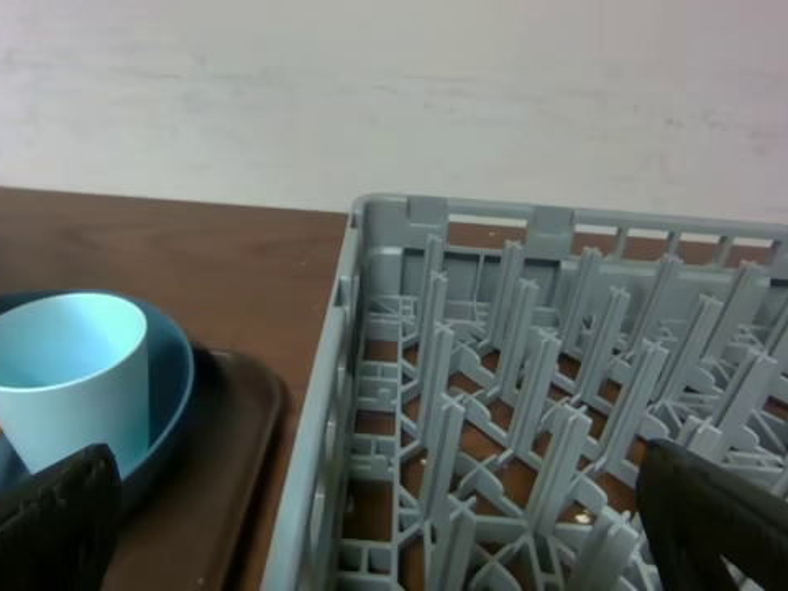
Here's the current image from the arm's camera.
does the gripper need to shift left to line up with the brown tray @ (183,526) Answer: Yes.
Along the direction of approach, how far does the light blue cup @ (54,360) lie ahead of the tips? Answer: About 16.0 centimeters.
Which one, up or down in the camera frame, makes the tool point straight at the brown tray @ (183,526)? Answer: Down.
Along the line the hand is pointing, how far ahead of the fingertips does the brown tray @ (183,526) lie? Answer: About 11.7 centimeters.
distance left right from fingers to the light blue cup @ (54,360)? Answer: 16.1 centimeters left.
